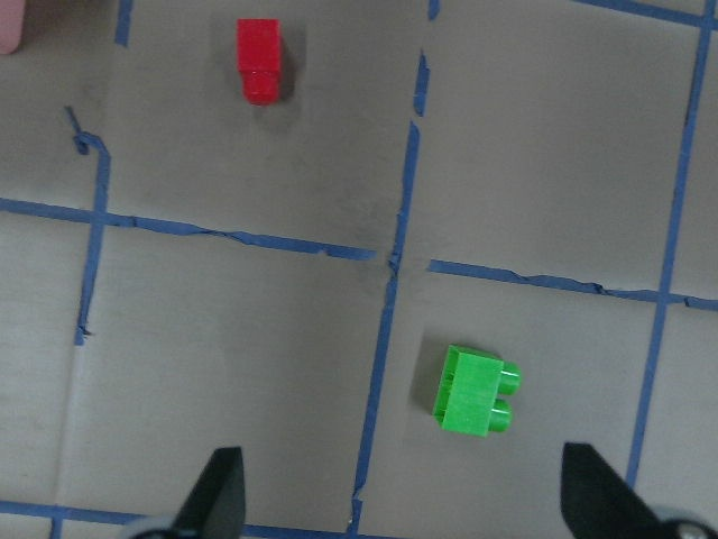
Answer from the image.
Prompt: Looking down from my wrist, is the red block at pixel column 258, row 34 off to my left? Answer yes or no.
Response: Yes.

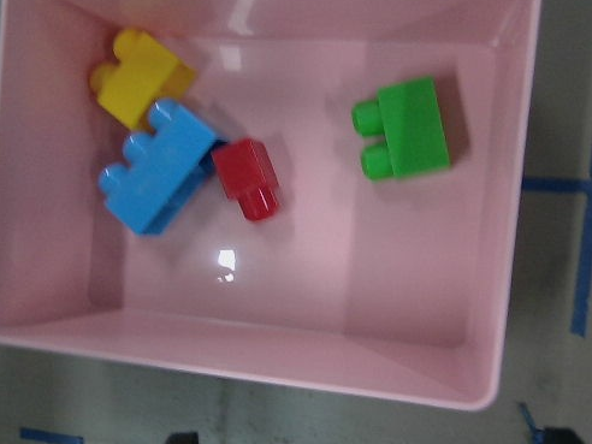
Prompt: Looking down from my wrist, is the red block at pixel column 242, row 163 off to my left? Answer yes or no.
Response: Yes.

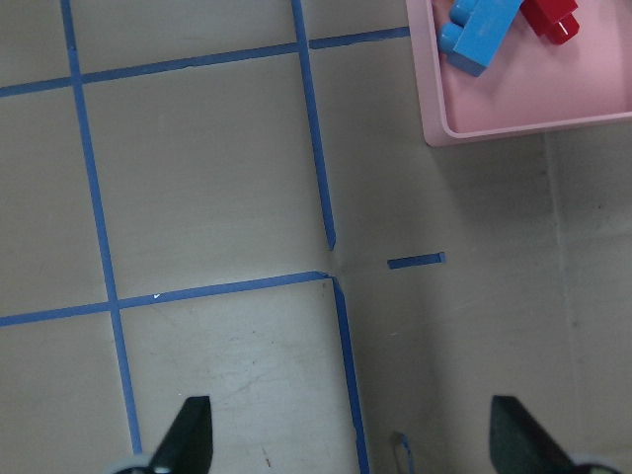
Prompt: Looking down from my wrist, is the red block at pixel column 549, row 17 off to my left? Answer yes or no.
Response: No.

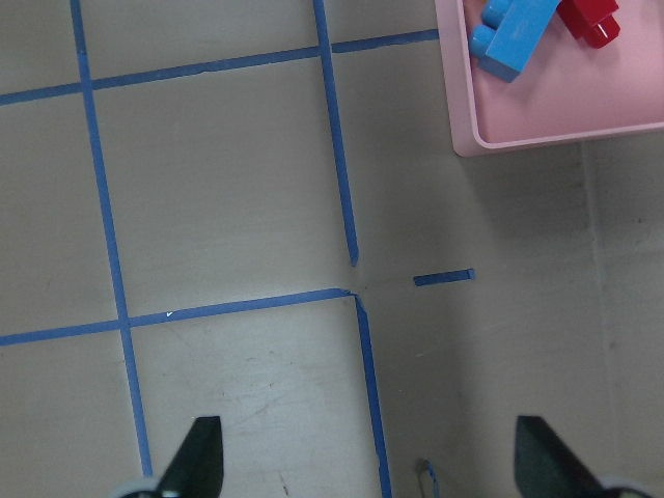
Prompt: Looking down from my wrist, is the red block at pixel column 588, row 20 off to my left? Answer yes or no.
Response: No.

